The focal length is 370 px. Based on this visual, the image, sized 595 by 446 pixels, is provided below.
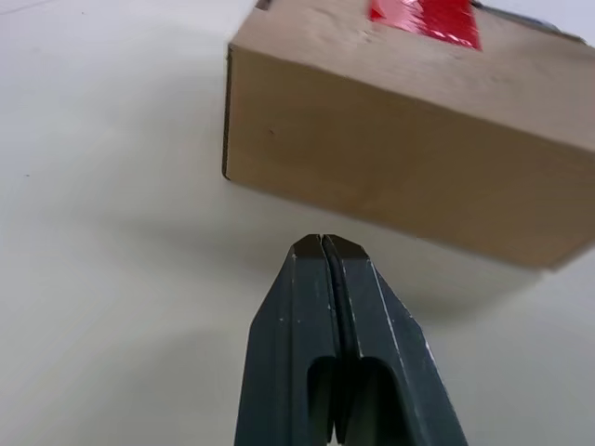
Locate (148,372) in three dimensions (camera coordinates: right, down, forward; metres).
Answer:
(-0.040, 0.040, 0.099)

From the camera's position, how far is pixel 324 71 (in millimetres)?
103

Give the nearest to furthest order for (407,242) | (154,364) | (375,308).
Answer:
(375,308) < (154,364) < (407,242)

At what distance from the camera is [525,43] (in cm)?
13.7

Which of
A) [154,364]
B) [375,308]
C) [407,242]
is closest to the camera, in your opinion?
[375,308]

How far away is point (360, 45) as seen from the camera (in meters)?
0.116

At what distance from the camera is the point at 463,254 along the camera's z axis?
5.70 inches

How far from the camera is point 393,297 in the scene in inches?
2.62

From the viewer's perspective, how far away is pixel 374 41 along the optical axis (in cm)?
11.9

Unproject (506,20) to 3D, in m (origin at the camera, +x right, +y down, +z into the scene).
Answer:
(0.085, -0.082, 0.147)

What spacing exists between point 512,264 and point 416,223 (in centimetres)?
4.5

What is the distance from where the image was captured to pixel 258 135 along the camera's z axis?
0.410 ft

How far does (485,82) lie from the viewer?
113 mm

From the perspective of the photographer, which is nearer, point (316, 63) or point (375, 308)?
point (375, 308)

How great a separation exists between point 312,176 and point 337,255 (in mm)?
63

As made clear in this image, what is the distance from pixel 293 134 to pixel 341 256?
0.194 ft

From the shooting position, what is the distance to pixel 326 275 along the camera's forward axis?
0.070 metres

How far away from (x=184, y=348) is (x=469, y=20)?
15.6 cm

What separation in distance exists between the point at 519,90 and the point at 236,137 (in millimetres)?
93

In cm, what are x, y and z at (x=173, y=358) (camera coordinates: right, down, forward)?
(-3.4, 3.7, 10.1)

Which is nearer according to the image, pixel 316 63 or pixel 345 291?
pixel 345 291

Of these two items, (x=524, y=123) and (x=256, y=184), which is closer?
(x=524, y=123)
